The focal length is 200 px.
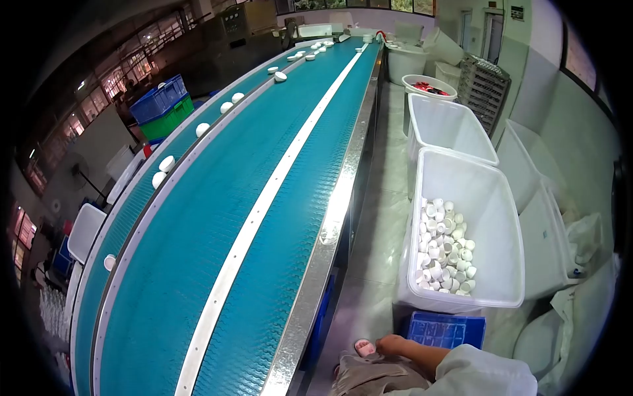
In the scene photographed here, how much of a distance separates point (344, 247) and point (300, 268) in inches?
26.13

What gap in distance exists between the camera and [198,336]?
0.407 meters

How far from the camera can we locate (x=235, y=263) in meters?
0.538

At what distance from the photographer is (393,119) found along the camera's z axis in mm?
2566

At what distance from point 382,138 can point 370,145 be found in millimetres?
638

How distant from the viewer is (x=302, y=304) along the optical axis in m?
0.416

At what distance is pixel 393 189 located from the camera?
1.710 m

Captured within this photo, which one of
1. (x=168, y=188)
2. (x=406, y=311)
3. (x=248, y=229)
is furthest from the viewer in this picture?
(x=406, y=311)

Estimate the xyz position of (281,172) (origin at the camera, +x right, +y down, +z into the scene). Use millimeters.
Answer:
(-131, -124, 738)

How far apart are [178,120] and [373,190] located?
193.8 cm

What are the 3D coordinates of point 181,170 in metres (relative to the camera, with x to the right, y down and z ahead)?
(-0.664, -0.175, 0.822)

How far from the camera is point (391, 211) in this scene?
158.6 centimetres

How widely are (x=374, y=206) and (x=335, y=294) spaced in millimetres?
766

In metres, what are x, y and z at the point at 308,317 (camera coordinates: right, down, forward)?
(-0.020, 0.240, 0.397)

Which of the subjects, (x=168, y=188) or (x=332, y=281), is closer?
(x=168, y=188)

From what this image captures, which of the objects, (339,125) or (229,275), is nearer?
(229,275)

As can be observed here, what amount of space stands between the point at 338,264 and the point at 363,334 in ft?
1.693

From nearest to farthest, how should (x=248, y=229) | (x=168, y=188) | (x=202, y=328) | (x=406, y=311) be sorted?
(x=202, y=328) < (x=248, y=229) < (x=168, y=188) < (x=406, y=311)

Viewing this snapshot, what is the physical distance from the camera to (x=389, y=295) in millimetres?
1205

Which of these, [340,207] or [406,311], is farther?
[406,311]

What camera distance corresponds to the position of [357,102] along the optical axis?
102.1 cm

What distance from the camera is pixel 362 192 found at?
144.0 centimetres

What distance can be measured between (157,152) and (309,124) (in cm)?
102.7
